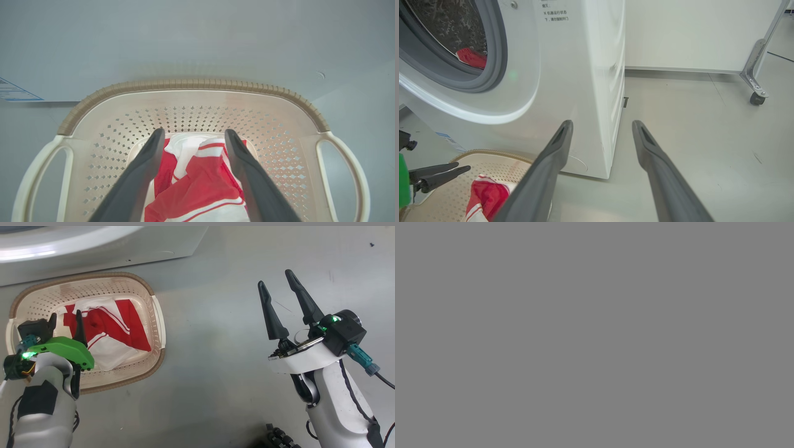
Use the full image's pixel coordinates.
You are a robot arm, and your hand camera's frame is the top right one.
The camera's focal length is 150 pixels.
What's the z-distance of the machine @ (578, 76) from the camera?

22.4 cm

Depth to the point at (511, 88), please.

29.0 cm

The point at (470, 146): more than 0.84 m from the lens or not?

No

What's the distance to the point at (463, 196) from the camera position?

40.1 cm

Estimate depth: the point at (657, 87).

79.5 cm

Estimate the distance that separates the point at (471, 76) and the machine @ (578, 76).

26.2 cm

